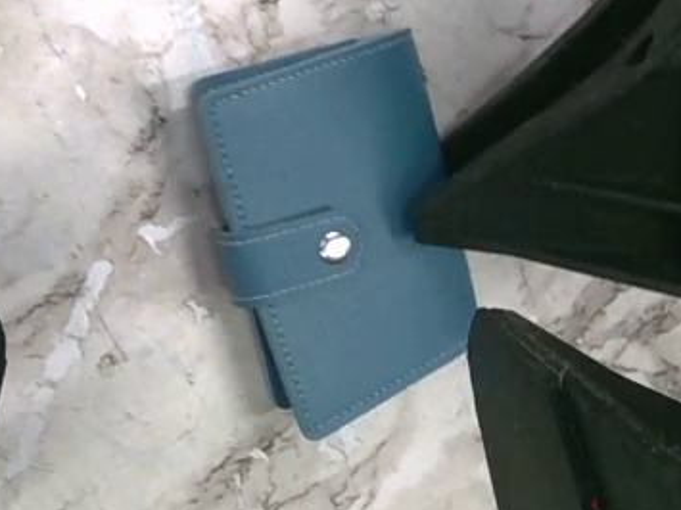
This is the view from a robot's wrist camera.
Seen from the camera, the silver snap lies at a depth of 23.6 cm.
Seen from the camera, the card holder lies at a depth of 23.4 cm.
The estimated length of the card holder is 10.5 cm.
